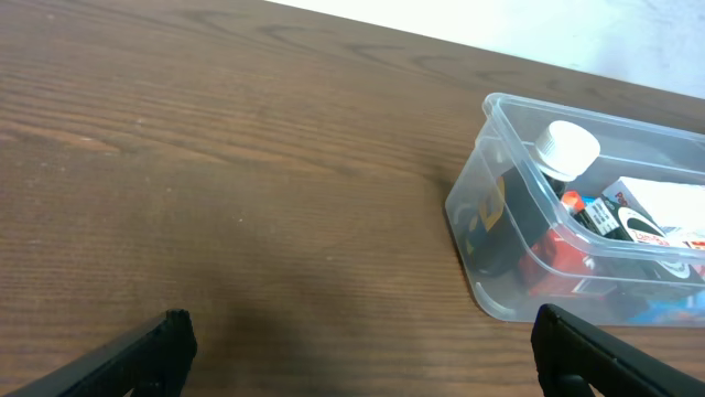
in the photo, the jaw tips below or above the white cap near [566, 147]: below
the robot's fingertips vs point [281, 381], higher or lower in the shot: higher
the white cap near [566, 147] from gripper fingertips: 0.16m
